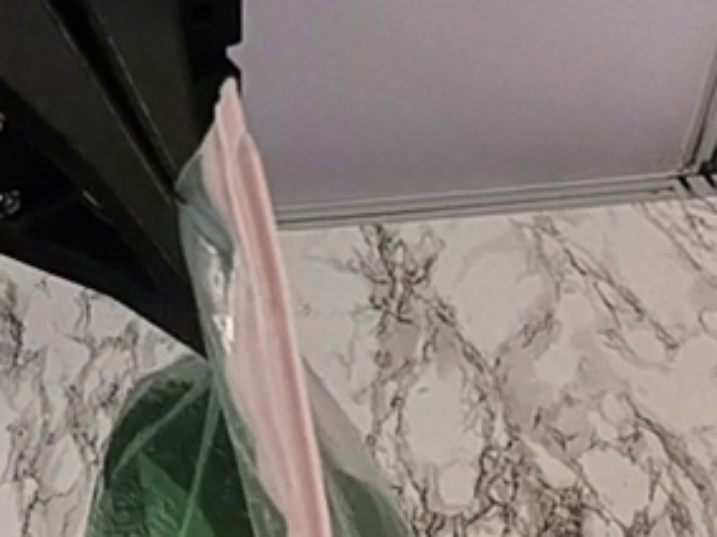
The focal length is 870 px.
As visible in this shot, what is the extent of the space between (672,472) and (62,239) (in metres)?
0.47

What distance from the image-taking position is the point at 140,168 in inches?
5.34

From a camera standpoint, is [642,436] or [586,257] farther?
[586,257]

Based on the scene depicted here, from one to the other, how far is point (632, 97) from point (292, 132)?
312mm

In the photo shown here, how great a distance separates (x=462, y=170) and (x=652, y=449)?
13.07 inches

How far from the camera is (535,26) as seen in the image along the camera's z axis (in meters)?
0.70

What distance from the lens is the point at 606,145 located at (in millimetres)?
798

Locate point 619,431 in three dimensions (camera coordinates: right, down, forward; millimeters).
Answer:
(174, 111, 561)

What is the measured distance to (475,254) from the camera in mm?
683

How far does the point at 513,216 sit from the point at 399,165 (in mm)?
118

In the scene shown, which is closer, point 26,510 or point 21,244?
point 21,244

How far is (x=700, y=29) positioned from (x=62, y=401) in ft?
2.02

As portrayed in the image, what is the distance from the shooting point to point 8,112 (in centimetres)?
13.9

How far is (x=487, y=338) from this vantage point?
0.62 metres

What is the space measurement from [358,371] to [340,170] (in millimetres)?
232

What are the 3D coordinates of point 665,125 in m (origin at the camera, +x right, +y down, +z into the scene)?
(0.294, -0.131, 0.794)

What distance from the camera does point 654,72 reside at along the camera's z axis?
752 millimetres

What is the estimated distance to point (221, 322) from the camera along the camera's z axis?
4.76 inches

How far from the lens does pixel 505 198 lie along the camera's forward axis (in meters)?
0.77

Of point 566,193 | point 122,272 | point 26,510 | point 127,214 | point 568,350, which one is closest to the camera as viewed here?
point 127,214

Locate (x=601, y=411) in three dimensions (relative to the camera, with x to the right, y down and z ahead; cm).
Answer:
(16.4, 9.8, 57.2)

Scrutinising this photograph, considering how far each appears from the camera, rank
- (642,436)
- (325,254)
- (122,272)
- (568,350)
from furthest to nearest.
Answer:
(325,254) > (568,350) > (642,436) > (122,272)

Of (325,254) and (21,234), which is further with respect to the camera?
(325,254)
